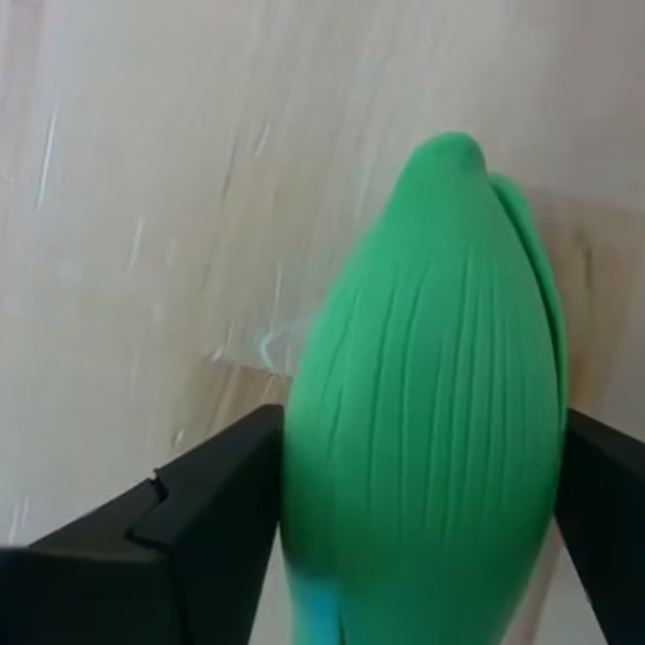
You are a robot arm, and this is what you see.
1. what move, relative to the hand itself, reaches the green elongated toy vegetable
The move is 0.0 cm to the right, 1.7 cm up and 1.9 cm back.
